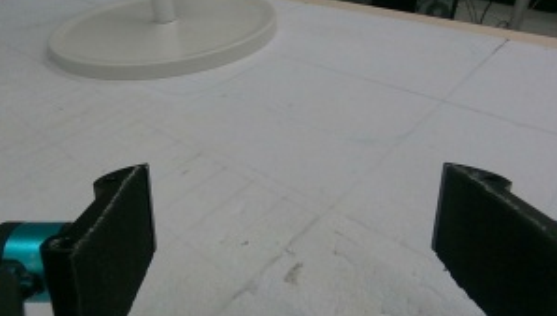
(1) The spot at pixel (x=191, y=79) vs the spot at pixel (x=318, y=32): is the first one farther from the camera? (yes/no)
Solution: No.
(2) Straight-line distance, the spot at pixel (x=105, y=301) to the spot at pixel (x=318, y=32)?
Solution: Roughly 33.9 cm.
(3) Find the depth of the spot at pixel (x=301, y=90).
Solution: Roughly 28.0 cm.
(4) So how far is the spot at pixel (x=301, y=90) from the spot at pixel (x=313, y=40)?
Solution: Roughly 9.6 cm.
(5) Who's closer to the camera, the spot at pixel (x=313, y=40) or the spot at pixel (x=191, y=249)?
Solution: The spot at pixel (x=191, y=249).
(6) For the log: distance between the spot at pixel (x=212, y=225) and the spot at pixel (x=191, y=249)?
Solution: Roughly 1.6 cm.
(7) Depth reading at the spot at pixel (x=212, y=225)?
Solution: Roughly 17.5 cm.
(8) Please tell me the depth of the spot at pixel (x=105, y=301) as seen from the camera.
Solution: Roughly 7.1 cm.
